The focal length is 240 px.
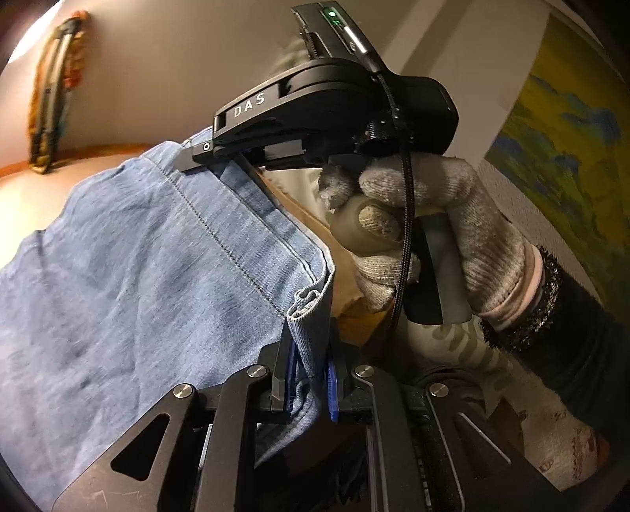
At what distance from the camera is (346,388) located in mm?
75

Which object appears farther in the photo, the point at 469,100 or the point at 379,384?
the point at 469,100

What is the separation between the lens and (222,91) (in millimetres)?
503

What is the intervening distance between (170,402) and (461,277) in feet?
0.443

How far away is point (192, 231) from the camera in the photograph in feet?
0.492

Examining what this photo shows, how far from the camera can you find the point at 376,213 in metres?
0.104

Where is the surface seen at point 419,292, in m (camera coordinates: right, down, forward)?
(0.054, 0.016, 0.113)

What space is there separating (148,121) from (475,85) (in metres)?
1.394

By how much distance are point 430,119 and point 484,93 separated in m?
1.325

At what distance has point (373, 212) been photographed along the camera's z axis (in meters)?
0.104

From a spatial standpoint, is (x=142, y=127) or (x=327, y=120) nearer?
(x=327, y=120)

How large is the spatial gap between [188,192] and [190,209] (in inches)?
0.61

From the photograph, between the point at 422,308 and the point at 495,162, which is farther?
the point at 495,162

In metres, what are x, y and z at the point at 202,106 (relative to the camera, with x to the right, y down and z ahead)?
(-0.284, -0.405, 0.499)

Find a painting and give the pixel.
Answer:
(559,130)

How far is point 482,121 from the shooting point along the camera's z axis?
83.4cm

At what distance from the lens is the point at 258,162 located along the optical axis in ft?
0.536

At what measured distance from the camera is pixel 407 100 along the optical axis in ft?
0.253
